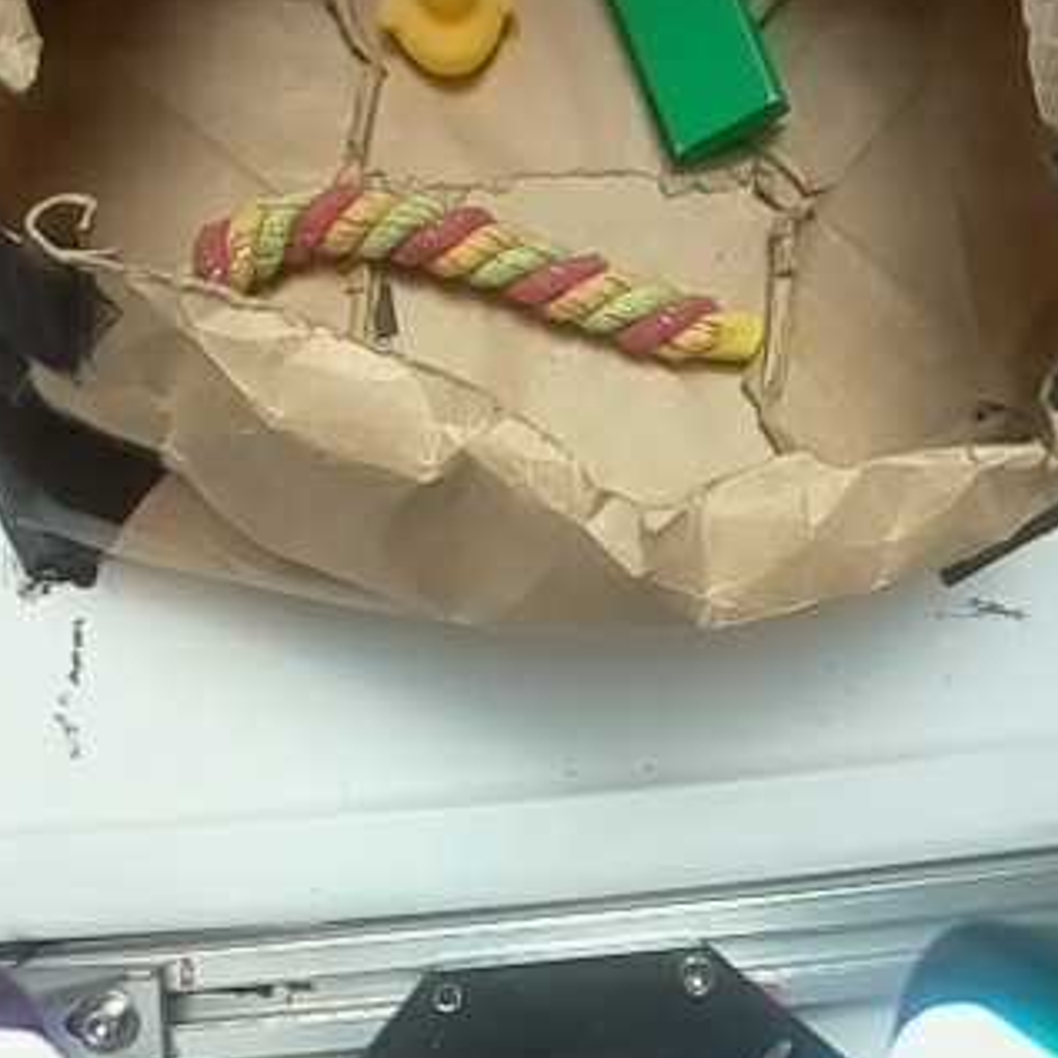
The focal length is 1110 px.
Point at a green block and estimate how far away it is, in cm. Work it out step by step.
Location: (702, 55)
Opposite edges: (633, 45), (744, 0)
Apparent size = sqrt((744 - 633)^2 + (45 - 0)^2) = 120 px
True size: about 2.9 cm
Distance from the camera = focal length * true size / apparent size = 1110 * 2.9 / 120 = 26.8 cm
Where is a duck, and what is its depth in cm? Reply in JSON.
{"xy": [448, 5], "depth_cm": 27.4}
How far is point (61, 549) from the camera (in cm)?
28.5
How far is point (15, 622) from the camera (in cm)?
28.6
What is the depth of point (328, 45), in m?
0.290
